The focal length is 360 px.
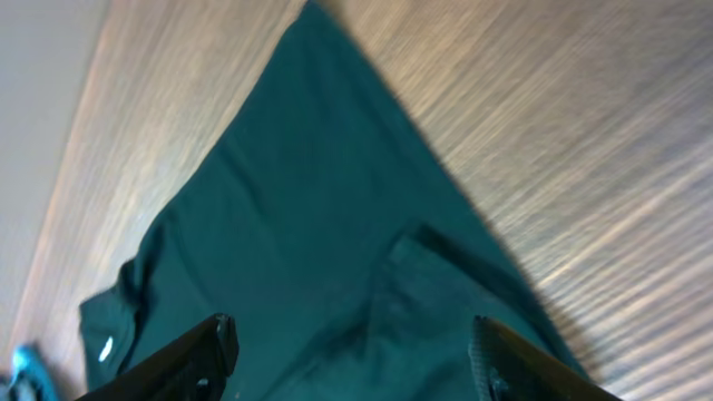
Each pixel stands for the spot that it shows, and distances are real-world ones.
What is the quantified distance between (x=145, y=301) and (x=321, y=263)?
0.894 ft

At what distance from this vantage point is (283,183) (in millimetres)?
294

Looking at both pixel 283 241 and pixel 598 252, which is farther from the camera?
pixel 283 241

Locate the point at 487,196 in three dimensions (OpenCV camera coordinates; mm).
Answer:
(79, -2, 213)

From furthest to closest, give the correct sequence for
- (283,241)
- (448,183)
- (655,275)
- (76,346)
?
(76,346) > (283,241) > (448,183) > (655,275)

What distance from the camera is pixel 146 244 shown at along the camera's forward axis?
40.4cm

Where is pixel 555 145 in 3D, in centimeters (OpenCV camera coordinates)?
(10.8, -2.9, 19.2)

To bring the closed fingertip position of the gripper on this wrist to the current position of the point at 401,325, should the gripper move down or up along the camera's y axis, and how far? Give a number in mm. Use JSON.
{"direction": "down", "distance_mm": 52}

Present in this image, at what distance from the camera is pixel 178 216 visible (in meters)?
0.374

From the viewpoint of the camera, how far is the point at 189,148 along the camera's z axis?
1.166 feet

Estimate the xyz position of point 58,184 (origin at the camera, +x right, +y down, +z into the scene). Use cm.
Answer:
(-43.3, -2.2, 52.6)

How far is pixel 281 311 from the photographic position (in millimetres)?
308

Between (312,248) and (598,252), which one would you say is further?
(312,248)

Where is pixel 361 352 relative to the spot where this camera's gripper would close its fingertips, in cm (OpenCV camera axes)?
(0.6, 7.9, 17.3)

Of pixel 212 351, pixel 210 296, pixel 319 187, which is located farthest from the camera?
pixel 210 296

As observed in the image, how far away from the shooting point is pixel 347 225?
0.266 meters

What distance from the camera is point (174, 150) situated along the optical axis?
369 mm

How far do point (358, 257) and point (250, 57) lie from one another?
0.189 m

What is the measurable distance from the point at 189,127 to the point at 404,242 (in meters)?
0.245

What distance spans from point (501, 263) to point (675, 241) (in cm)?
8.0

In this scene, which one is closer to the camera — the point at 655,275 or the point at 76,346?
the point at 655,275

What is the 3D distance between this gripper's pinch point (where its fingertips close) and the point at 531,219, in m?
0.148

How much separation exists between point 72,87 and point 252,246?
35.6cm

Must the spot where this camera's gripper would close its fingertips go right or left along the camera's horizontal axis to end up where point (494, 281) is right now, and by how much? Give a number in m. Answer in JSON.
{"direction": "right", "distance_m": 0.084}

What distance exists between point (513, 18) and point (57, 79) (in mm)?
527

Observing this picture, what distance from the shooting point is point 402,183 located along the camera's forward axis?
0.240 meters

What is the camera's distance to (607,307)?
0.611 ft
